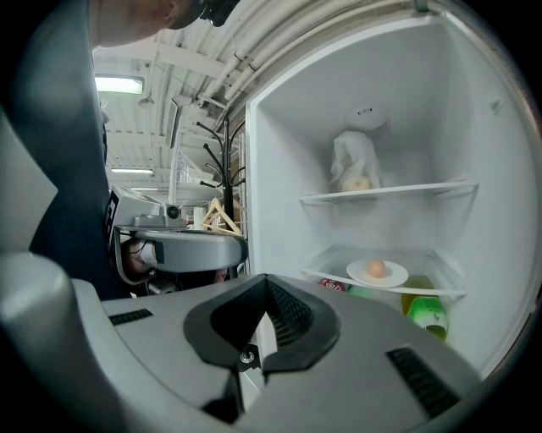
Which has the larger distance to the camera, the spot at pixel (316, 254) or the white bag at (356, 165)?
I'd go with the spot at pixel (316, 254).
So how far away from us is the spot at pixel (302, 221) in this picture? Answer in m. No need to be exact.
That's 0.36 m.
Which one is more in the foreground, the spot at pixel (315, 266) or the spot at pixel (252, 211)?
Looks like the spot at pixel (252, 211).
